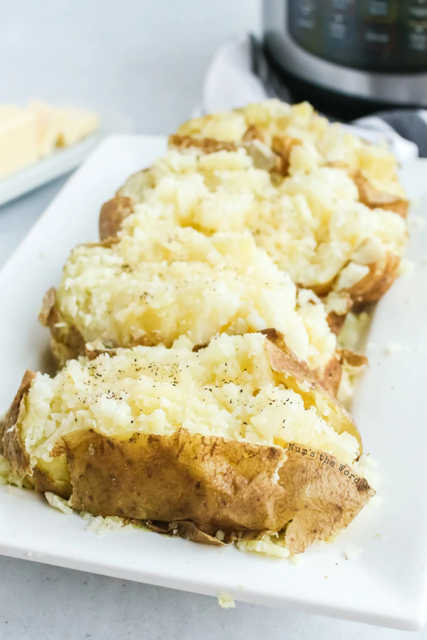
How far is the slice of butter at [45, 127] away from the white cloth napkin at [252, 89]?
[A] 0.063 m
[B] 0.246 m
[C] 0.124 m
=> C
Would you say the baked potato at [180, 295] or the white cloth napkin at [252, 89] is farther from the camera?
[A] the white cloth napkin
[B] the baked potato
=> A
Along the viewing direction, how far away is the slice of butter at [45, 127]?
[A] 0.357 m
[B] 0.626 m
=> B
